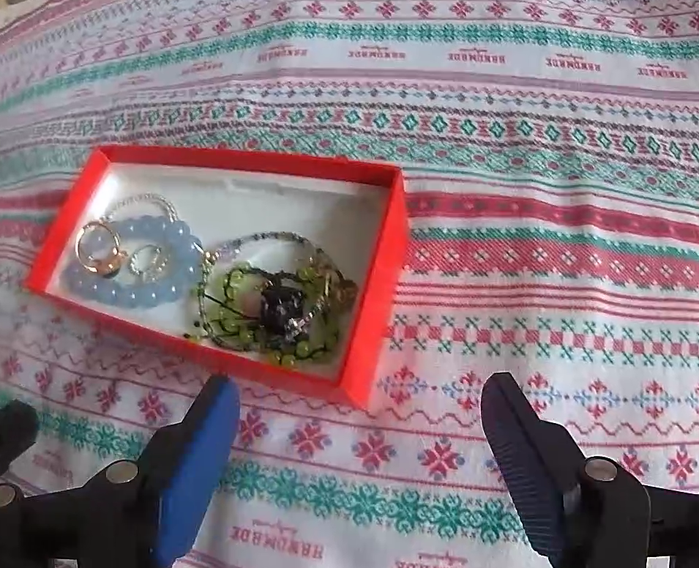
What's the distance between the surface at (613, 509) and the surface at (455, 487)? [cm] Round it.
Estimated: 12 centimetres.
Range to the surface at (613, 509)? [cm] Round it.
6 centimetres, roughly.
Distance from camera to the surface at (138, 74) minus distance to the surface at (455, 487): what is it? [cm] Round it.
Roughly 17 centimetres farther from the camera.
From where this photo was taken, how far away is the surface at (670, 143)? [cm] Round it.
Estimated at 23 centimetres.
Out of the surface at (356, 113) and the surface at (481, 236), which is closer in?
The surface at (481, 236) is closer.
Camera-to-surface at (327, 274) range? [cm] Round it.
The depth is 18 centimetres.
